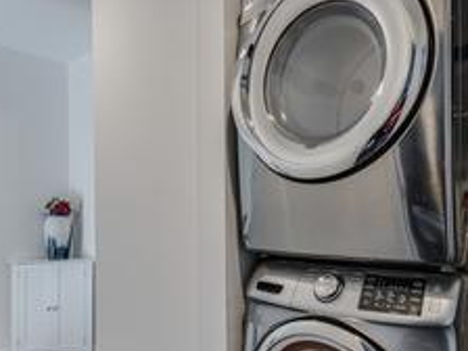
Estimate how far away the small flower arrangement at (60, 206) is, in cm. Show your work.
Endpoints: (43, 207), (73, 207)
Real size: about 22.1 cm
Apparent size = 73 - 43 = 30 px
Focal length: about 440 px
Distance from the camera = focal length * real size / apparent size = 440 * 22.1 / 30 = 324.1 cm
